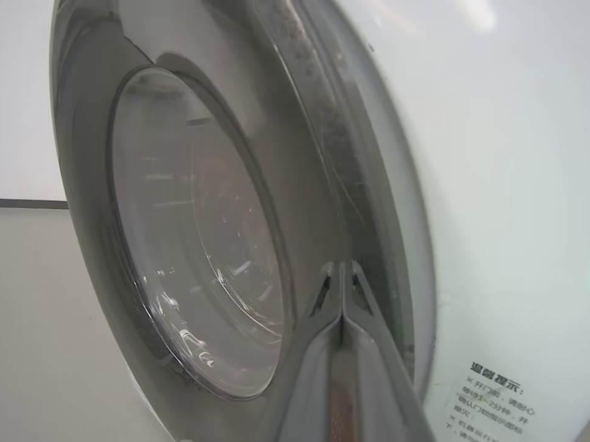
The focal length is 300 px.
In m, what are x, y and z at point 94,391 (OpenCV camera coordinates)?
(-0.417, 0.357, 0.663)

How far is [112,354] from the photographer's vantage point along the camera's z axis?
2.459ft

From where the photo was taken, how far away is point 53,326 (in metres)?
0.815

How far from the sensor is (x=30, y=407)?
619 millimetres

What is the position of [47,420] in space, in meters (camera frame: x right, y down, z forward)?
(-0.470, 0.380, 0.599)

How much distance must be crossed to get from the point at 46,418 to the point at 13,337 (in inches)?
10.92

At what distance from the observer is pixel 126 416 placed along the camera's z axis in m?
0.616

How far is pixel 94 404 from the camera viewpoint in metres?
0.636

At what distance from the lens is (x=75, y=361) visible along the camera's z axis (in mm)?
727

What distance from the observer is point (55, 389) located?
2.172 feet

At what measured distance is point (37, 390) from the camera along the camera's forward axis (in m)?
0.656

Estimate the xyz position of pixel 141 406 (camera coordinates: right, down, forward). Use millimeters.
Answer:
(-300, 365, 616)

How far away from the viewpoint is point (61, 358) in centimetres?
73.2
